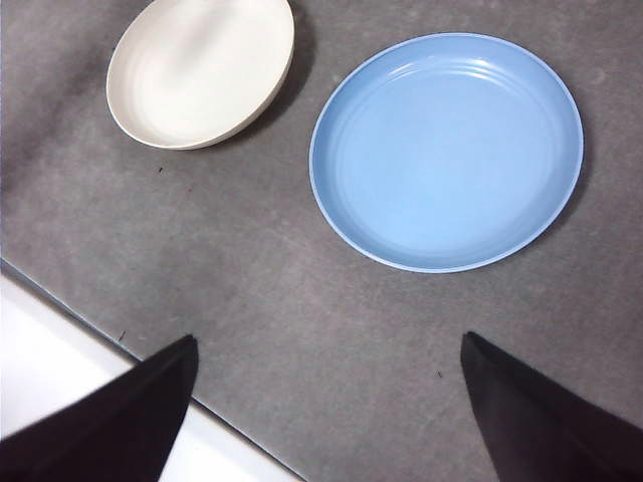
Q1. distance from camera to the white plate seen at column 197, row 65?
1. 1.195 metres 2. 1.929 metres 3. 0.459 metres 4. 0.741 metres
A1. 3

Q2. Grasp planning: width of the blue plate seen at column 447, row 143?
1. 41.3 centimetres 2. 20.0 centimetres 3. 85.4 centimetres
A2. 2

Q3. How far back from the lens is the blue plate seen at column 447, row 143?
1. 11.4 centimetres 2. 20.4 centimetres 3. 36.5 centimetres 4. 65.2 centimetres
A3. 3

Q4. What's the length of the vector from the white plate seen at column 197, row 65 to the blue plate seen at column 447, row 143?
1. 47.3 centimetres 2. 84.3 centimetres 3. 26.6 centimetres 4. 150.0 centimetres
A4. 3

